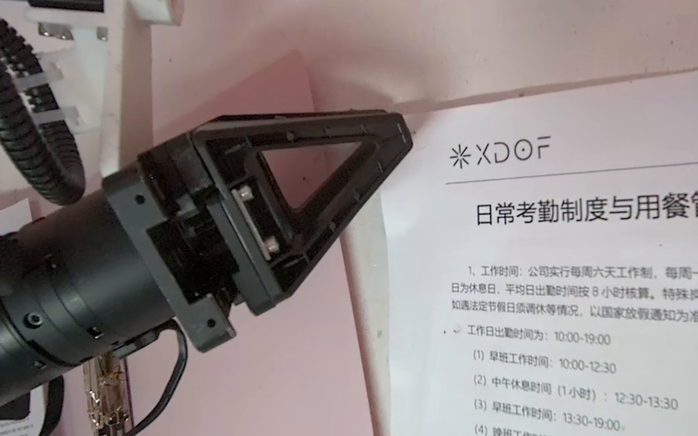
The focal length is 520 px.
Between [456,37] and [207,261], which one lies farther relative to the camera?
[456,37]

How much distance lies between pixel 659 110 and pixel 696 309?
2.65 inches

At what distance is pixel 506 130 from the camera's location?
21.0 cm

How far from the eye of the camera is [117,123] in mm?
193

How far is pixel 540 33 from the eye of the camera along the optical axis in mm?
204

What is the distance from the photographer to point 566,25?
19.7cm

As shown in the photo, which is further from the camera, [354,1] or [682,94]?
[354,1]

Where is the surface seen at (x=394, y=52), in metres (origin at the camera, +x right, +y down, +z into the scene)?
(0.023, -0.074, 0.248)

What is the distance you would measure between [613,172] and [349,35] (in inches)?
5.72

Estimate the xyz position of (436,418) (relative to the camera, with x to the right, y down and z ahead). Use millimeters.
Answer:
(40, 84, 228)

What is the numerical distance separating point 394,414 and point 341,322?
0.049 metres

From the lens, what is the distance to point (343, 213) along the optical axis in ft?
0.682

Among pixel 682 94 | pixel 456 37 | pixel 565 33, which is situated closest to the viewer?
pixel 682 94

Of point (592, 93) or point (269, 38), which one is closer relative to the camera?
point (592, 93)

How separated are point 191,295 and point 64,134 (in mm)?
78

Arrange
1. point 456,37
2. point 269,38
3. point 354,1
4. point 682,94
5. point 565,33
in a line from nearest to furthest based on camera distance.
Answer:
1. point 682,94
2. point 565,33
3. point 456,37
4. point 354,1
5. point 269,38

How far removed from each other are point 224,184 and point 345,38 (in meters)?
0.118

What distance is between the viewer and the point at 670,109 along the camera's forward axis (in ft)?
0.565

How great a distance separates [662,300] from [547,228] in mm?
49

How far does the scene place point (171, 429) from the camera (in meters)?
0.344

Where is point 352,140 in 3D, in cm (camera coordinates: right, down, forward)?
(0.2, -2.8, 20.3)

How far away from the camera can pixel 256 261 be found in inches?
7.55

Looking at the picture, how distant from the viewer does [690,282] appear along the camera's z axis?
6.57 inches
